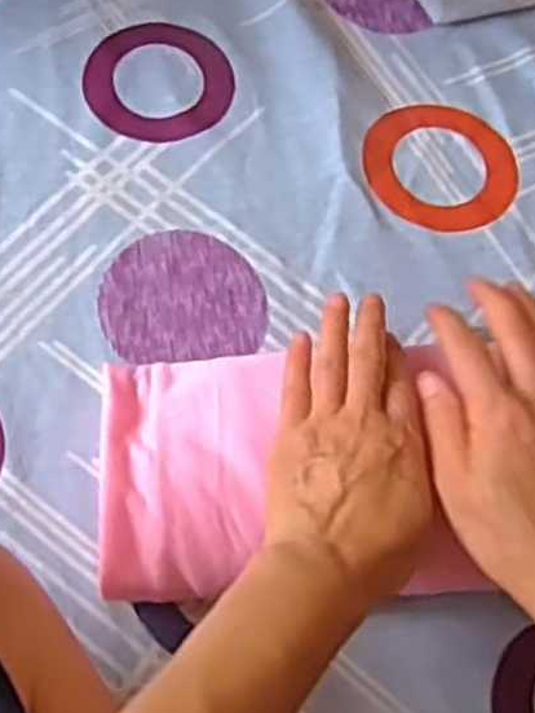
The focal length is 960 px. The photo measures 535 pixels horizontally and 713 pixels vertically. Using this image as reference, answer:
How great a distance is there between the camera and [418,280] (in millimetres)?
579

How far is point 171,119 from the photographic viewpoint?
588 millimetres

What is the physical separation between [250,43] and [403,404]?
0.277 m

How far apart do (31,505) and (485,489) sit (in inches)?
9.08

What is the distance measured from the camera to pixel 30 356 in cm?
53.3

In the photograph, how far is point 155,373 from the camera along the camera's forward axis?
51.7cm

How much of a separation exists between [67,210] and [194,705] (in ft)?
1.039

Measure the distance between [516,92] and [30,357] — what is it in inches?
13.96

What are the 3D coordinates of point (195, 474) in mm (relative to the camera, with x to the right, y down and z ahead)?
(-36, 56, 486)

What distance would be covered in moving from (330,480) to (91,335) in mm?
178

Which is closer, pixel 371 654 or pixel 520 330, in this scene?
pixel 520 330

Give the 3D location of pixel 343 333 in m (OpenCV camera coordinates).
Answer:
(0.037, -0.013, 0.488)

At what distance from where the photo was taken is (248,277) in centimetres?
56.6

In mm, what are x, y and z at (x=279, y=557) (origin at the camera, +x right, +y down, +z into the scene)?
(4, 80, 412)

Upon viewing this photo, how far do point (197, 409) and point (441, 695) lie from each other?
0.180 m

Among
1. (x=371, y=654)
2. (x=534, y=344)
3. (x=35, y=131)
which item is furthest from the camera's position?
(x=35, y=131)

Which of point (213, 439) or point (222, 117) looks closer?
point (213, 439)

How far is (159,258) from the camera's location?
56.1 cm

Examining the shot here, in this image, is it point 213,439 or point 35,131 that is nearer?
point 213,439

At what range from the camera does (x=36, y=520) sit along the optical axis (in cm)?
50.8

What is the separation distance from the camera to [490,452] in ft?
1.391

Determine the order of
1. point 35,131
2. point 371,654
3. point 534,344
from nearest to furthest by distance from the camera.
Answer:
point 534,344, point 371,654, point 35,131

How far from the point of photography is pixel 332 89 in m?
0.598
